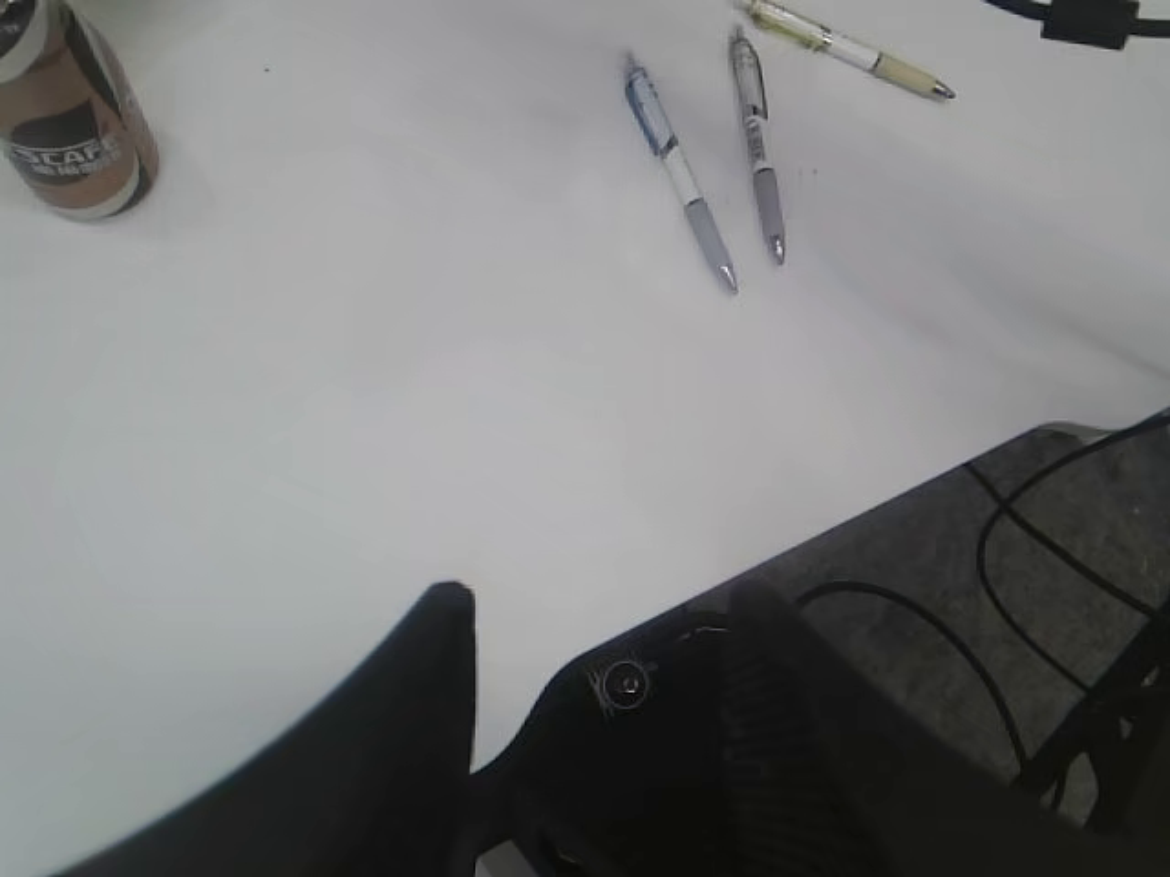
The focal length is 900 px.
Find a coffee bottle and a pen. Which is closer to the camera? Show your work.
Coffee bottle: pixel (75, 136), depth ≈ 35.8 cm
Pen: pixel (640, 90), depth ≈ 49.7 cm
Compare the depths: 35.8 < 49.7
Answer: coffee bottle
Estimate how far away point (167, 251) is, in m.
0.425
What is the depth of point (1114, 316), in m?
0.542
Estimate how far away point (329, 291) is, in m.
0.437
